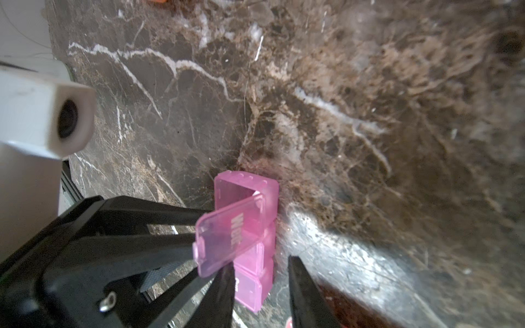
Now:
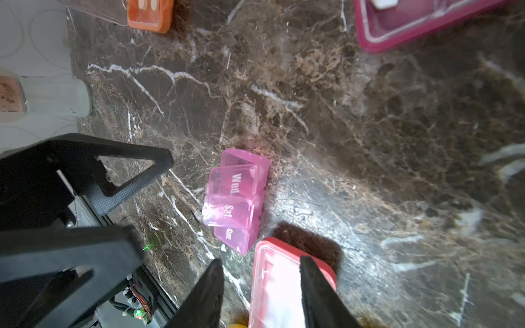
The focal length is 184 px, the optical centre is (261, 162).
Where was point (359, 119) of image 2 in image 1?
[505, 169]
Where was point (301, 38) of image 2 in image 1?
[401, 15]
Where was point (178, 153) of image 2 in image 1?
[180, 167]
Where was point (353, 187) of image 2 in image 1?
[466, 271]
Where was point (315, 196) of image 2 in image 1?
[388, 267]
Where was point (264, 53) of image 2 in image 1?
[323, 39]
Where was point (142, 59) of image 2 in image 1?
[134, 39]
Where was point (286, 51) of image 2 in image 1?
[365, 37]
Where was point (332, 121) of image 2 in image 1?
[442, 163]
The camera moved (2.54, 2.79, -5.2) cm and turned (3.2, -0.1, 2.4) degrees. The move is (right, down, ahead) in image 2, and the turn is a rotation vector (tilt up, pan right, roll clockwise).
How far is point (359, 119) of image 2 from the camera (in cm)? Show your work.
Match in image 1: (505, 169)
Lens distortion: small
Corrected for the turn = (505, 169) rotated by (-3.2, 0.1, -2.4) degrees = (507, 169)
Disparity in x = 507 - 359 = 148 px
Pixels from centre = 507 - 261 = 246 px
Depth = (focal length * move right - pixels from centre * move ahead) / disparity = (184 * 2.54 - 246 * (-5.2)) / 148 = (467.36 - (-1279.2)) / 148 = 1746.56 / 148 = 11.8 cm
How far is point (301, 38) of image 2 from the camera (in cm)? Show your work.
Match in image 1: (401, 15)
Lens distortion: small, but non-square pixels can throw off triangulation
Estimated depth: about 12.7 cm
